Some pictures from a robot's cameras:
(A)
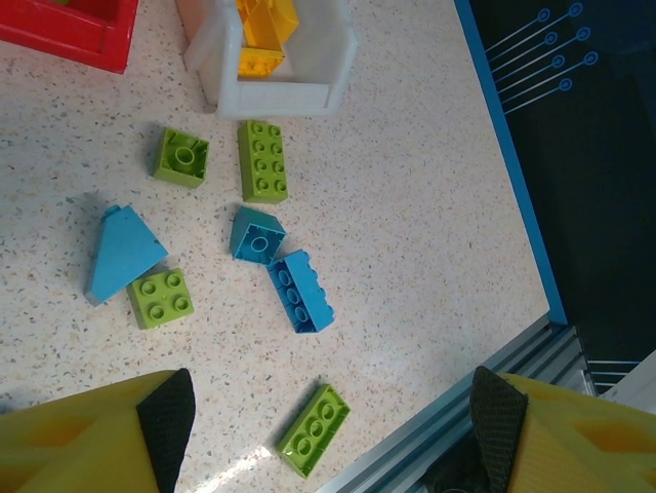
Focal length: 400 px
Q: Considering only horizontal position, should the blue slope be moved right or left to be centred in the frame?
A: right
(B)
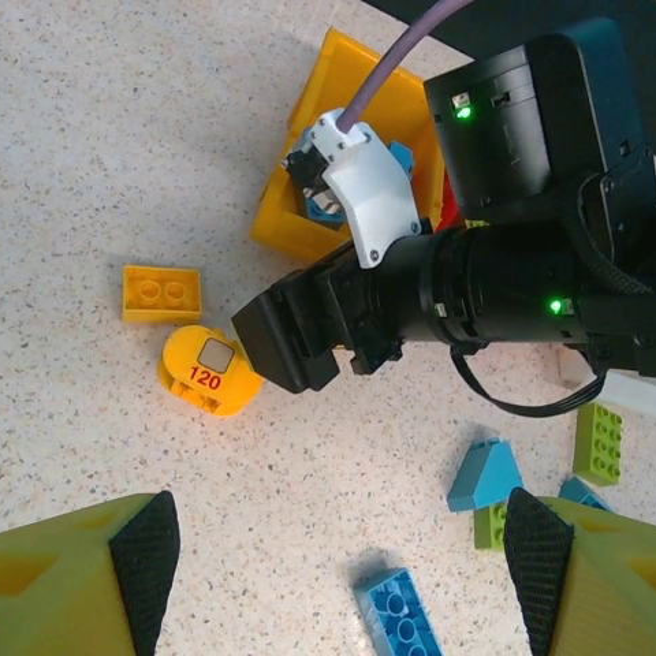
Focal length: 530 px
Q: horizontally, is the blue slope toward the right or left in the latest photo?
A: right
